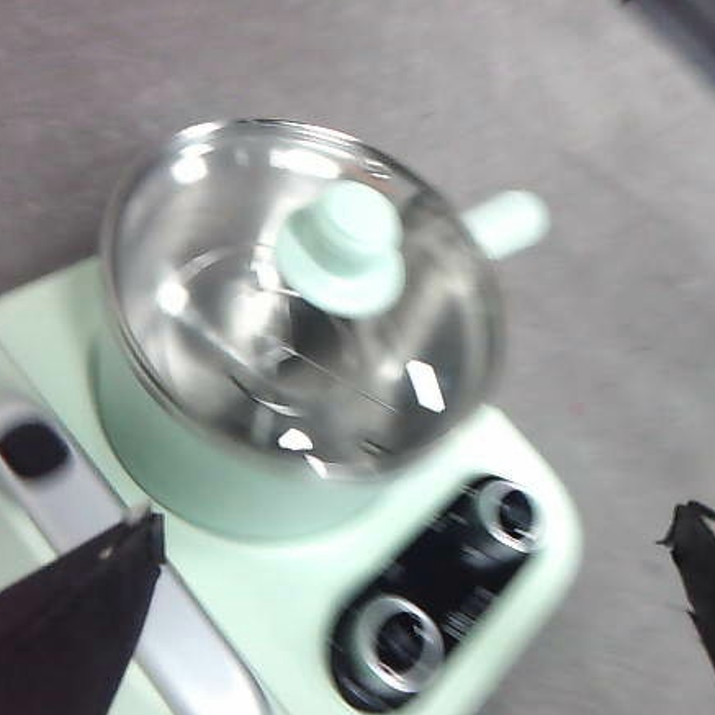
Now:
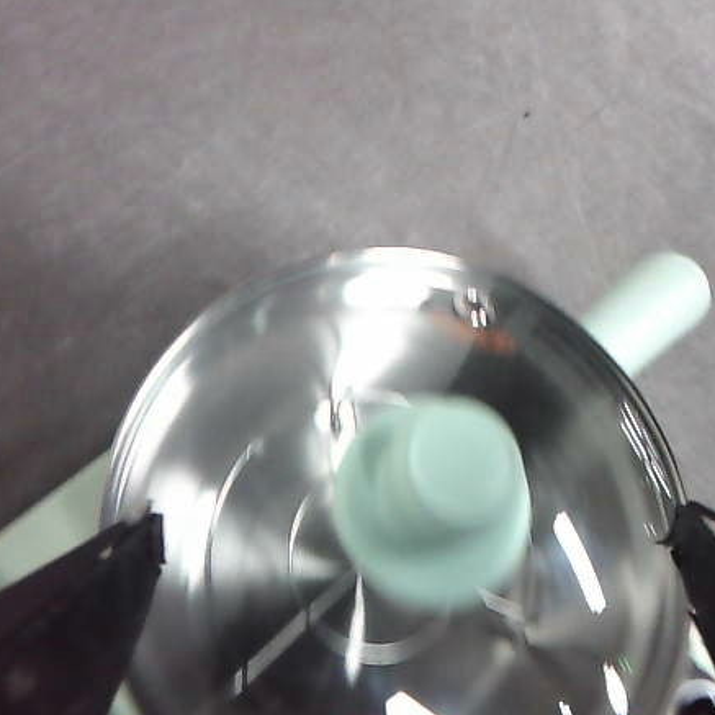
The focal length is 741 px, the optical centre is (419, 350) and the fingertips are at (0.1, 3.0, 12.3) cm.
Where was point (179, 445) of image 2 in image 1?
[160, 223]
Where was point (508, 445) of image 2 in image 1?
[394, 220]
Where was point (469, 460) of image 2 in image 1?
[370, 218]
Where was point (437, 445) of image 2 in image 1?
[349, 205]
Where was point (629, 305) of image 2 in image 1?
[485, 217]
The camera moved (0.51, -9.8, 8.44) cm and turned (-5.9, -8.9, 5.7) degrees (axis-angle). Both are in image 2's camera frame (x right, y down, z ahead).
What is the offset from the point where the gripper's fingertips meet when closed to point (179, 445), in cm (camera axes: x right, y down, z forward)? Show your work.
In image 1: (160, 223)
Lens distortion: small
Corrected for the turn = (160, 223) rotated by (5.9, 8.9, -5.7) degrees = (265, 170)
Parallax in y = 170 - 445 = -275 px
Pixels from centre = 170 - 350 = -180 px
Depth = (focal length * move down - pixels from centre * move ahead) / parallax = (741 * (-9.8) - (-180) * 8.44) / (-275) = (-7261.8 - (-1519.2)) / (-275) = -5742.6 / (-275) = 20.9 cm
Right of the camera = (x - centre x) * depth / focal length = (179 - 419) * 20.9 / 741 = -6.8 cm
Down from the camera = (y - centre y) * depth / focal length = (445 - 350) * 20.9 / 741 = 2.7 cm
Offset = (right, down, depth) - fingertips = (-6.8, 2.7, 20.9) - (0.1, 3.0, 12.3) = (-6.9, -0.3, 8.6) cm
Between the fingers? no
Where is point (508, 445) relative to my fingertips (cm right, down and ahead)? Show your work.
In image 1: (394, 220)
Lens distortion: small
Corrected for the turn = (394, 220) rotated by (5.9, 8.9, -5.7) degrees = (493, 136)
Parallax in y = 136 - 445 = -309 px
Pixels from centre = 136 - 350 = -214 px
Depth = (focal length * move down - pixels from centre * move ahead) / parallax = (741 * (-9.8) - (-214) * 8.44) / (-309) = (-7261.8 - (-1806.16)) / (-309) = -5455.64 / (-309) = 17.7 cm
Right of the camera = (x - centre x) * depth / focal length = (508 - 419) * 17.7 / 741 = 2.1 cm
Down from the camera = (y - centre y) * depth / focal length = (445 - 350) * 17.7 / 741 = 2.3 cm
Offset = (right, down, depth) - fingertips = (2.1, 2.3, 17.7) - (0.1, 3.0, 12.3) = (2.0, -0.7, 5.4) cm
Between the fingers? no
